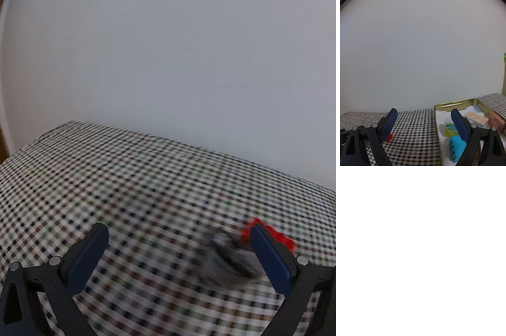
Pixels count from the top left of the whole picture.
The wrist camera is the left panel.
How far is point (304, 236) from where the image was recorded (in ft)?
0.526

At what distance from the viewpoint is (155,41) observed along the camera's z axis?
10.00 inches

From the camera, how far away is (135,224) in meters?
0.176

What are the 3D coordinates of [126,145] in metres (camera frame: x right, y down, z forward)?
(-0.078, -0.041, 0.312)

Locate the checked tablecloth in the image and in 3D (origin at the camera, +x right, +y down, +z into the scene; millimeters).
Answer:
(100, 181), at (-96, 18, 229)

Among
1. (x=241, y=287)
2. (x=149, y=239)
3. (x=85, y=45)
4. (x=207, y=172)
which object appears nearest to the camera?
(x=241, y=287)

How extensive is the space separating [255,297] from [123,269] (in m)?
0.125

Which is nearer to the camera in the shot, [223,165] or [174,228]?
[174,228]

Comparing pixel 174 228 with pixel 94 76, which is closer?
pixel 174 228

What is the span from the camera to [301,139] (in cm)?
24.1

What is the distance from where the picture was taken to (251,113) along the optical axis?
26.3cm

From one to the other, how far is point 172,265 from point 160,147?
0.215m

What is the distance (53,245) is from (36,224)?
0.044 meters

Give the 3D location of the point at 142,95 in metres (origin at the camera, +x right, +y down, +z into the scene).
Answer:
(-0.052, -0.147, 0.323)

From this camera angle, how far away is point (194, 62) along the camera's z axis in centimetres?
25.5

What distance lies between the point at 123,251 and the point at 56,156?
23.0 cm

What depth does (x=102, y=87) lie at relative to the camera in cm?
34.4

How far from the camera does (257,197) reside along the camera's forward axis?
0.223 meters
